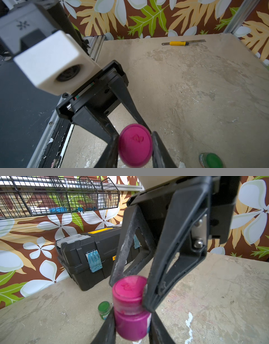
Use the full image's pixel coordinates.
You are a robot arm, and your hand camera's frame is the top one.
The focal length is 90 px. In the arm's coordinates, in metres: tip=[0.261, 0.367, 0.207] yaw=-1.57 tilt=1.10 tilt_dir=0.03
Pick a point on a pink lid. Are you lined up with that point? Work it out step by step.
Pink lid: at (135, 145)
Where the gripper would land, going straight down: (134, 137)
Error right in the image: about 0.001 m
Error up in the image: about -0.007 m
Image right, in the arm's axes = (cos(yaw), sin(yaw)) = (cos(-1.57), sin(-1.57)) = (0.001, -1.000)
Image up, in the arm's axes = (-sin(yaw), cos(yaw)) = (1.000, 0.001)
Move = error right * image right + error up * image up = 0.001 * (0.001, -1.000) + (-0.007) * (1.000, 0.001) = (-0.007, -0.001) m
Goal = tip + move = (0.261, 0.367) + (-0.007, -0.001) = (0.254, 0.366) m
Distance to move = sqrt((-0.007)^2 + (-0.001)^2) = 0.007 m
Lined up (within 0.02 m)? 0.007 < 0.02, so yes
